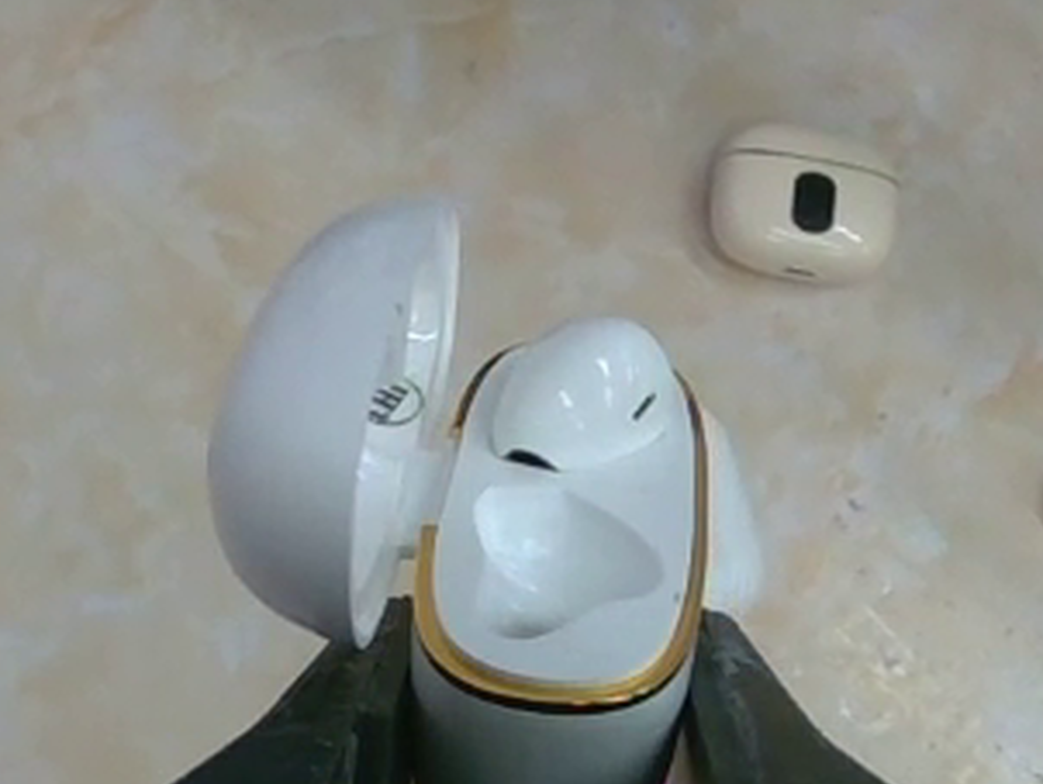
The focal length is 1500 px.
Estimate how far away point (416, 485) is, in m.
0.120
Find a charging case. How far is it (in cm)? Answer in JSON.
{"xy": [564, 568], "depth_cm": 11.5}
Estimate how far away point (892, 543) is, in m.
0.416
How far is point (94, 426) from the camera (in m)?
0.404
